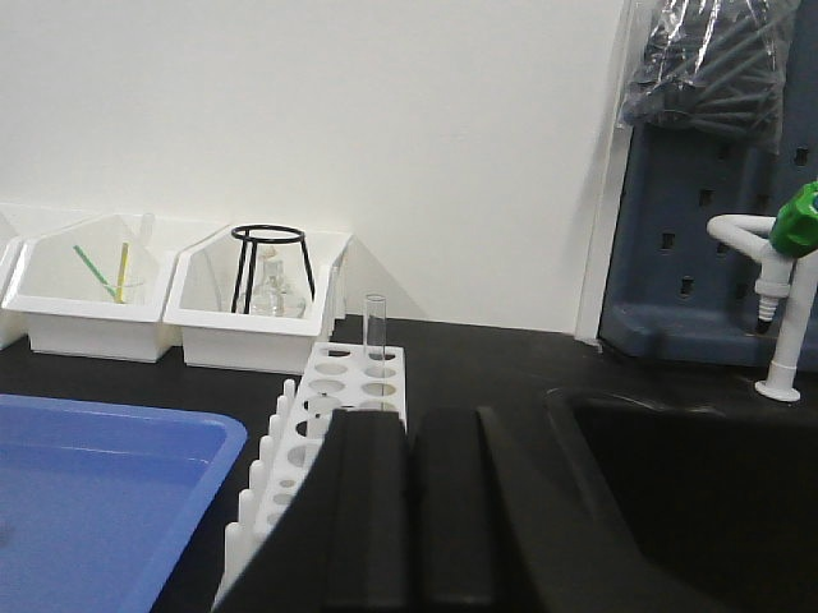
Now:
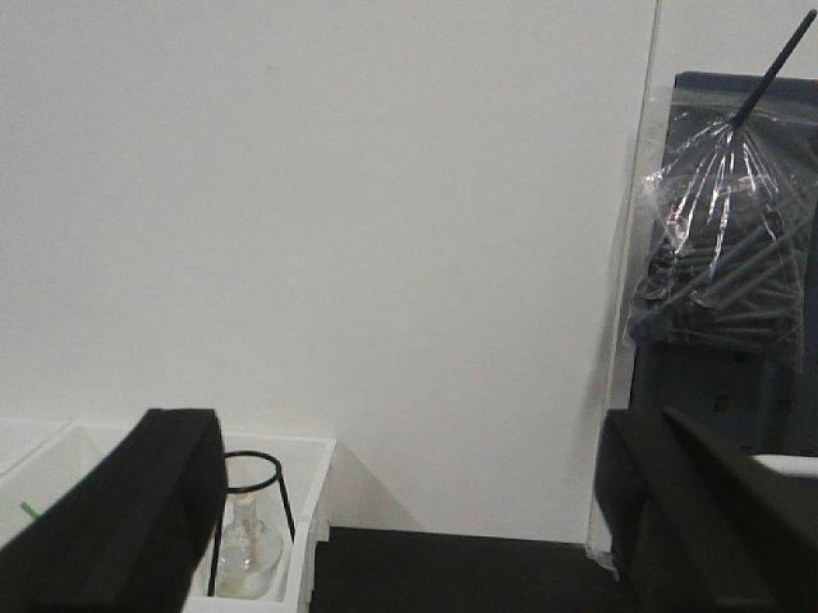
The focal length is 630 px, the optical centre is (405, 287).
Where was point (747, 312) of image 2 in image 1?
[732, 97]
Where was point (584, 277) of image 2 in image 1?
[585, 80]
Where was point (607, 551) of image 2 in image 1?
[593, 336]
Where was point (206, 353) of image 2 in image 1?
[233, 148]
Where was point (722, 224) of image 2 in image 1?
[713, 14]
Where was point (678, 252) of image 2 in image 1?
[671, 37]
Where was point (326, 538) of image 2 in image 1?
[342, 316]
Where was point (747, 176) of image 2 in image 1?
out of view
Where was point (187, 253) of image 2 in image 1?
[216, 48]
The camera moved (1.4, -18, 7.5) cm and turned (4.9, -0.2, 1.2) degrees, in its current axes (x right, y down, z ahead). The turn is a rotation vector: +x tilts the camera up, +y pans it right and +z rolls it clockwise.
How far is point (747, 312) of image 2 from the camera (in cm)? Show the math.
Same point in image 1: (732, 97)
Lens distortion: small
Without the rotation = (732, 97) rotated by (-4.9, 0.2, -1.2) degrees = (724, 148)
Parallax in y = 148 - 312 = -164 px
Pixels from centre = 148 - 287 = -139 px
Depth = (focal length * move down - pixels from centre * move ahead) / parallax = (630 * (-18) - (-139) * 7.5) / (-164) = (-11340 - (-1042.5)) / (-164) = -10297.5 / (-164) = 62.8 cm
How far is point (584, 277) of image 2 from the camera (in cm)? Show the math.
Same point in image 1: (585, 80)
Lens distortion: small
Without the rotation = (585, 80) rotated by (-4.9, 0.2, -1.2) degrees = (579, 134)
Parallax in y = 134 - 277 = -143 px
Pixels from centre = 134 - 287 = -153 px
Depth = (focal length * move down - pixels from centre * move ahead) / parallax = (630 * (-18) - (-153) * 7.5) / (-143) = (-11340 - (-1147.5)) / (-143) = -10192.5 / (-143) = 71.3 cm
